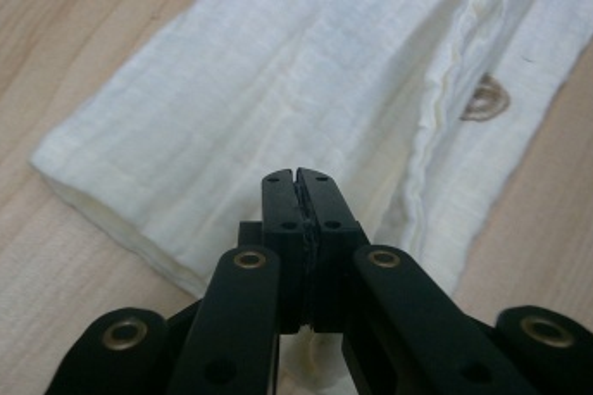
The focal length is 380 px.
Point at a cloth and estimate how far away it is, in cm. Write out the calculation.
Position in the image: (330, 87)
Opposite edges: (40, 148), (524, 148)
Apparent span = 524 - 40 = 484 px
Actual span ~ 18.1 cm
Depth = focal length * actual span / apparent span = 380 * 18.1 / 484 = 14.2 cm
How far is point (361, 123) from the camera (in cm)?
14.3
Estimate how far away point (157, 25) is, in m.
0.148
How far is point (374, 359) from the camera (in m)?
0.070
